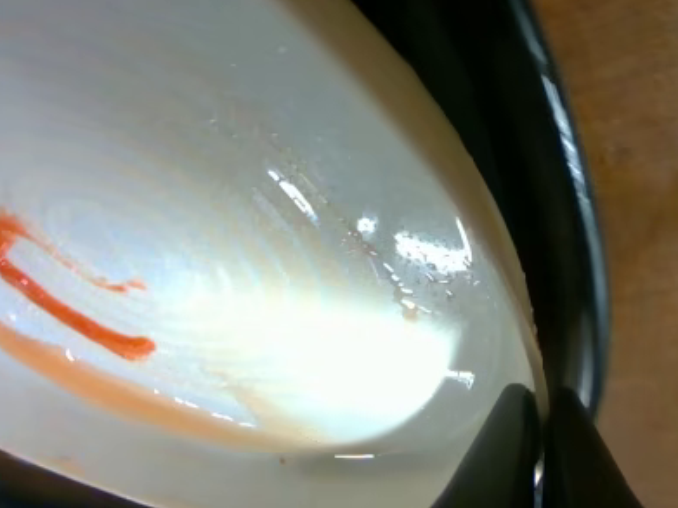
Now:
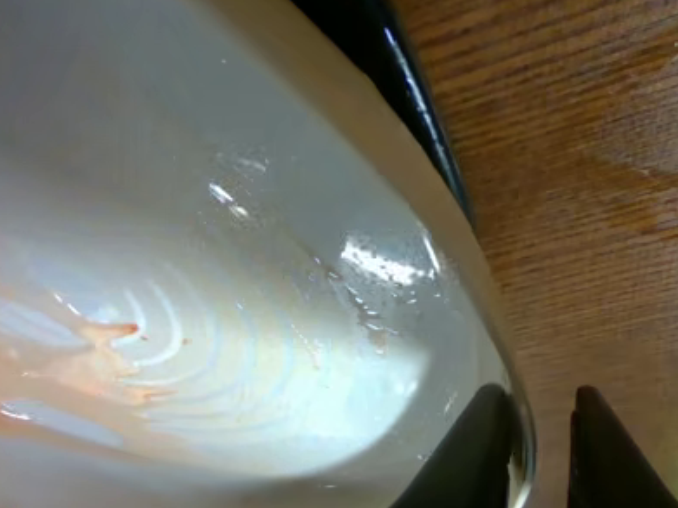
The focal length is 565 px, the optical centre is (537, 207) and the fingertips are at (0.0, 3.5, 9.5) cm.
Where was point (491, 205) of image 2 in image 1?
[611, 243]
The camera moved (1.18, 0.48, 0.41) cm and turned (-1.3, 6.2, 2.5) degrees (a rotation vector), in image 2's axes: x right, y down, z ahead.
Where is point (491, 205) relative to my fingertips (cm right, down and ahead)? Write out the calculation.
Same point in image 1: (611, 243)
Lens distortion: small
Corrected for the turn = (611, 243) rotated by (1.3, -6.2, -2.5) degrees = (551, 228)
Shift in x = 551 - 491 = 60 px
Pixels from centre = 551 - 537 = 14 px
Depth = (focal length · move right - pixels from centre · move ahead) / shift = (565 · 1.18 - 14 · 0.41) / 60 = (666.7 - 5.74) / 60 = 660.96 / 60 = 11.0 cm
Right of the camera = (x - centre x) · depth / focal length = (491 - 537) · 11.0 / 565 = -0.9 cm
Down from the camera = (y - centre y) · depth / focal length = (205 - 207) · 11.0 / 565 = 0.0 cm
From the fingertips = (right, down, depth) - fingertips = (-0.9, 0.0, 11.0) - (0.0, 3.5, 9.5) = (-0.9, -3.5, 1.5) cm
Between the fingers? no
